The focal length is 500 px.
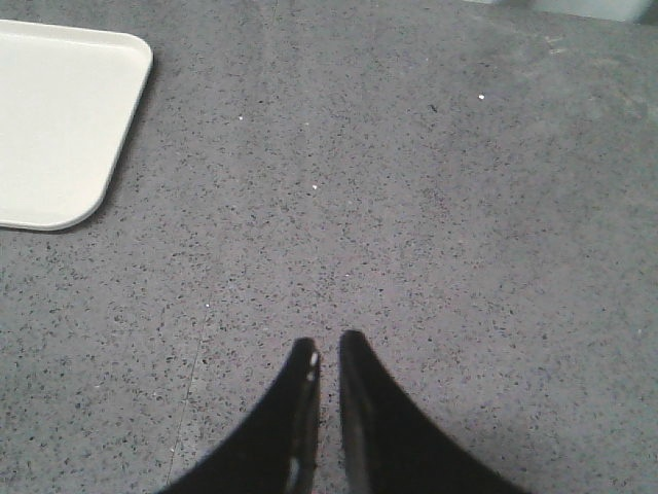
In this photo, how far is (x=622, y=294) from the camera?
38.5 centimetres

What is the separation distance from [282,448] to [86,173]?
0.378 metres

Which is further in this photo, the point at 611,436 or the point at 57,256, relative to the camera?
the point at 57,256

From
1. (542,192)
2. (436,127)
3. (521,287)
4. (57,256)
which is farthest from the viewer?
(436,127)

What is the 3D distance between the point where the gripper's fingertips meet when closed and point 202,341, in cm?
23.4

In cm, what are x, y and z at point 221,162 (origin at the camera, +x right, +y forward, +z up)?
(-8.6, 41.9, 6.0)

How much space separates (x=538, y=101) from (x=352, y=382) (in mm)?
481

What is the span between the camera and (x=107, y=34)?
1.556 feet

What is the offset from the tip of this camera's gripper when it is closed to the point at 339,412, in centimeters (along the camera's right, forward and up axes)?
(0.6, 19.8, -7.8)

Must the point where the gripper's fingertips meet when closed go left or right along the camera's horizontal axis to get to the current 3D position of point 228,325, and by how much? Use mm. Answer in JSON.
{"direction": "left", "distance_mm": 68}

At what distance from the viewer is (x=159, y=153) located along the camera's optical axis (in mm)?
416

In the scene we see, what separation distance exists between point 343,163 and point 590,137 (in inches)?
9.49

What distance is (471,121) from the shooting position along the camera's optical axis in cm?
47.6

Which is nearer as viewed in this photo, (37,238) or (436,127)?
(37,238)

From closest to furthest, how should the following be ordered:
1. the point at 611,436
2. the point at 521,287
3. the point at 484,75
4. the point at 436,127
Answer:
the point at 611,436 → the point at 521,287 → the point at 436,127 → the point at 484,75

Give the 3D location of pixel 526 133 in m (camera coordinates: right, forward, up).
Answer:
(0.188, 0.476, 0.095)

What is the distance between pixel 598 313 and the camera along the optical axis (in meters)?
0.374

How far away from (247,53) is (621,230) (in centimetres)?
37.4

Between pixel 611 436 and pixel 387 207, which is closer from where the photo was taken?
pixel 611 436

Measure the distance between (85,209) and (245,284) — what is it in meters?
0.126

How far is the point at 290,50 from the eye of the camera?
1.667 feet

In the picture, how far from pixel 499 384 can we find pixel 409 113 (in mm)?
256

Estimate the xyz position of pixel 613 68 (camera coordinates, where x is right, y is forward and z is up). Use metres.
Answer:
(0.307, 0.546, 0.178)

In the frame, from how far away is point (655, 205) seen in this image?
441 mm

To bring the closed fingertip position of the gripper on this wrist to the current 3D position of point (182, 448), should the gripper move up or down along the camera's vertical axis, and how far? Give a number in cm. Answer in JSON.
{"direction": "down", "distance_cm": 9.1}

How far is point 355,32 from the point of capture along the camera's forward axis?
0.537 meters

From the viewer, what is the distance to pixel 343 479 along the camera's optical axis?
0.295 m
